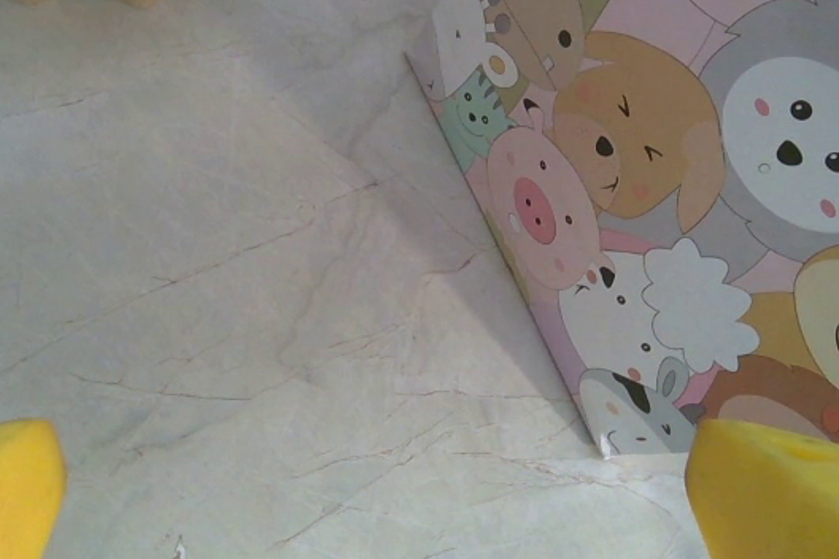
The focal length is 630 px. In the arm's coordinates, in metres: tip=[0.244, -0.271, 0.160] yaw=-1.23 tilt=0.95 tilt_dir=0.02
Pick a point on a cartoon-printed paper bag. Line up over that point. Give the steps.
Cartoon-printed paper bag: at (666, 154)
Spot straight below the gripper: (210, 482)
Error right in the picture ≈ 0.111 m
Error up in the picture ≈ 0.090 m
Picture right, in the arm's axes = (cos(yaw), sin(yaw)) = (cos(-1.23), sin(-1.23)) = (0.334, -0.942)
Picture up, in the arm's axes = (-sin(yaw), cos(yaw)) = (0.942, 0.334)
Move = error right × picture right + error up × picture up = 0.111 × (0.334, -0.942) + 0.090 × (0.942, 0.334) = (0.122, -0.075) m
Goal = tip + move = (0.244, -0.271) + (0.122, -0.075) = (0.366, -0.346) m
Length of the move = √(0.122² + (-0.075)²) = 0.143 m
Lined up to begin with (within 0.02 m)? 0.143 ≥ 0.02, so no
